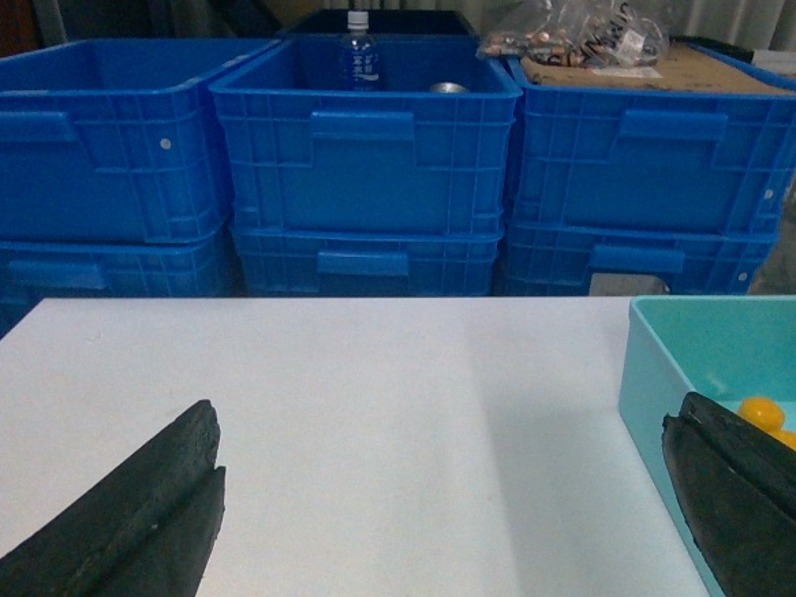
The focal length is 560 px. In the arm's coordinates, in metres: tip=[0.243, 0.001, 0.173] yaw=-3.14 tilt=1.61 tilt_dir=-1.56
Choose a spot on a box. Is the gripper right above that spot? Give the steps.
Box: pixel (654, 365)
Going straight down, the gripper lands: below the image
Error right in the image: about 0.162 m
Error up in the image: about 0.222 m
Image right, in the arm's axes = (cos(yaw), sin(yaw)) = (cos(-3.14), sin(-3.14)) = (-1.000, -0.002)
Image up, in the arm's axes = (-sin(yaw), cos(yaw)) = (0.002, -1.000)
Move = error right * image right + error up * image up = 0.162 * (-1.000, -0.002) + 0.222 * (0.002, -1.000) = (-0.162, -0.222) m
Target = tip + move = (0.243, 0.001) + (-0.162, -0.222) = (0.081, -0.221) m
Distance to move = sqrt((-0.162)^2 + (-0.222)^2) = 0.275 m
Lined up (within 0.02 m)? 0.275 >= 0.02, so no
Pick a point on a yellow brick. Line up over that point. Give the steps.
Yellow brick: pixel (766, 415)
Going straight down, the gripper lands: below the image
Error right in the image: about 0.234 m
Error up in the image: about 0.201 m
Image right, in the arm's axes = (cos(yaw), sin(yaw)) = (cos(-3.14), sin(-3.14)) = (-1.000, -0.002)
Image up, in the arm's axes = (-sin(yaw), cos(yaw)) = (0.002, -1.000)
Move = error right * image right + error up * image up = 0.234 * (-1.000, -0.002) + 0.201 * (0.002, -1.000) = (-0.234, -0.201) m
Target = tip + move = (0.243, 0.001) + (-0.234, -0.201) = (0.009, -0.200) m
Distance to move = sqrt((-0.234)^2 + (-0.201)^2) = 0.308 m
Already lined up (within 0.02 m)? 0.308 >= 0.02, so no
